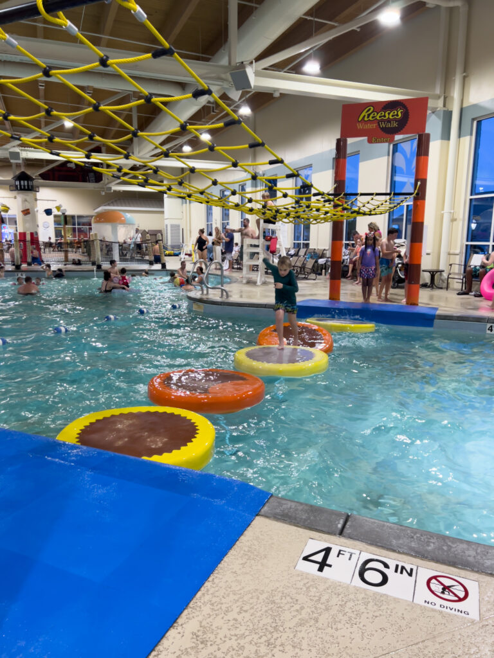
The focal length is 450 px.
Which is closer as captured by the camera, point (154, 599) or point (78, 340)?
point (154, 599)

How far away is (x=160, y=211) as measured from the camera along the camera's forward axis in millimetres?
32594

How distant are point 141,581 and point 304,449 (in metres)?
1.95

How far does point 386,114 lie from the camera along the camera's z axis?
7.45m

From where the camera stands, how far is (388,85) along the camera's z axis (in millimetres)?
11766

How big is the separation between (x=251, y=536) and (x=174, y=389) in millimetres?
2579

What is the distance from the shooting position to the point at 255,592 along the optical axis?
4.52 feet

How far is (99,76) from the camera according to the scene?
1041cm

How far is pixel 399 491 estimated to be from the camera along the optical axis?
2709 mm

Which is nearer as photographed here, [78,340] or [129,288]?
[78,340]

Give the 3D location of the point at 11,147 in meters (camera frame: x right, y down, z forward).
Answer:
(-8.30, -6.40, 15.96)

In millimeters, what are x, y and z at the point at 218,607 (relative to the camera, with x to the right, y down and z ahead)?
(-84, 818, 1329)

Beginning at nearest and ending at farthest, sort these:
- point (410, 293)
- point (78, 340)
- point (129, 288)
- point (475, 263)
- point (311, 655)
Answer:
point (311, 655), point (78, 340), point (410, 293), point (475, 263), point (129, 288)

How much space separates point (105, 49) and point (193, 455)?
8216 millimetres

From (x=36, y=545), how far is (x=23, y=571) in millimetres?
125

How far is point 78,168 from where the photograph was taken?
30.2 meters

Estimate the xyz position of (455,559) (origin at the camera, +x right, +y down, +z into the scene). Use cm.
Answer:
(71, 78, 154)

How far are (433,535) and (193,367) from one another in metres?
3.88

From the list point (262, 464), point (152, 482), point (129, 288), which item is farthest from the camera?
point (129, 288)

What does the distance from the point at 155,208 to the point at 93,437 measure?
31141mm

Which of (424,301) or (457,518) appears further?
(424,301)

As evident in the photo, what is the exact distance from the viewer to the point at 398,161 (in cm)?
1216

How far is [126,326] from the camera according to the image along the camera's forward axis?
769 centimetres
